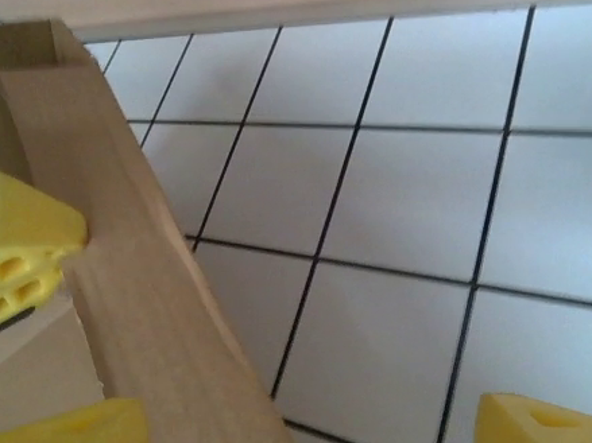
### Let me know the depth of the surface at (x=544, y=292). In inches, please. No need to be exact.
11 in

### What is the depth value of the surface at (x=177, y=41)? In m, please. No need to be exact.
0.51 m

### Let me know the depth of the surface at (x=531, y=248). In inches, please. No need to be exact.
11 in

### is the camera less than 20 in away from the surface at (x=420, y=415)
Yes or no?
yes

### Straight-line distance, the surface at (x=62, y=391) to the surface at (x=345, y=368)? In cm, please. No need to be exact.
22 cm

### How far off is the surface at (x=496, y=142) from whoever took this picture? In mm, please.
323 mm

